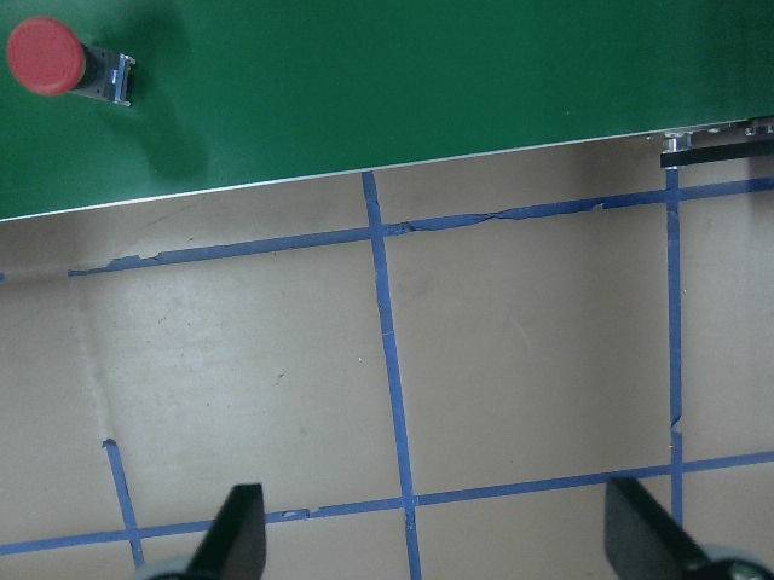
<question>How far left/right must the TCP travel to sit in line with the red button?
A) left: 7.6 in
B) right: 7.6 in</question>
<answer>A</answer>
<question>wrist cam: the red button above or below the jaws' center line, how far
A) up: 6.4 in
B) down: 6.4 in</question>
<answer>A</answer>
